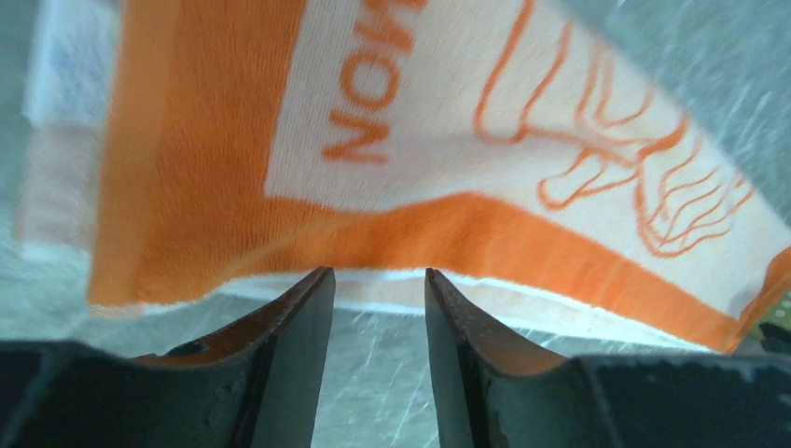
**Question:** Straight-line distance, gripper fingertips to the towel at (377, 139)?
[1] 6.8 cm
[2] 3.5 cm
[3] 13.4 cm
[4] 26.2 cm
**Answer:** [1] 6.8 cm

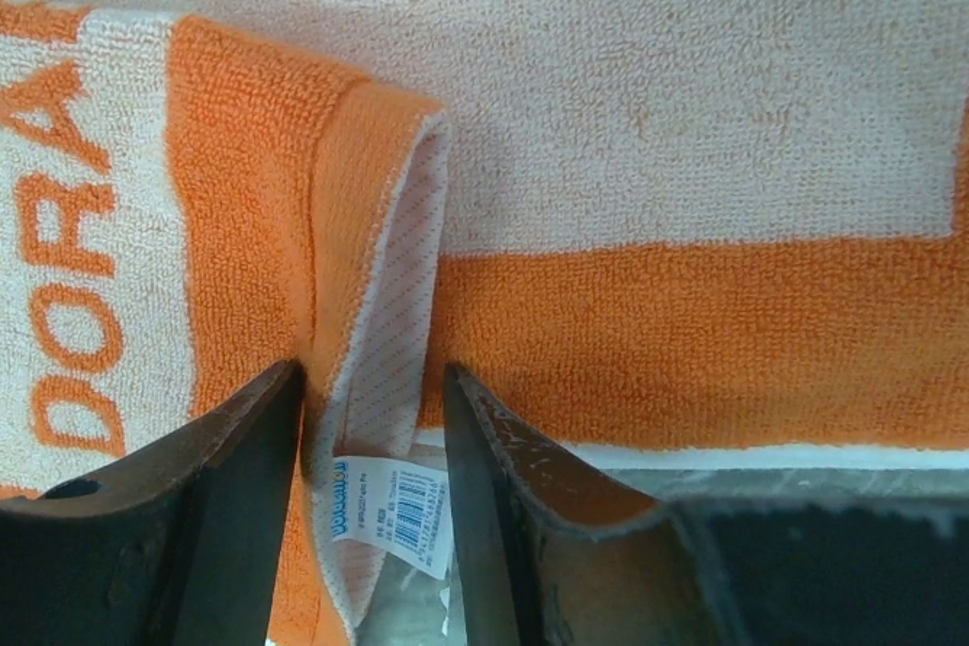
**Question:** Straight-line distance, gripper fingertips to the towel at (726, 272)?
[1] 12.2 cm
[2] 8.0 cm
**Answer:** [2] 8.0 cm

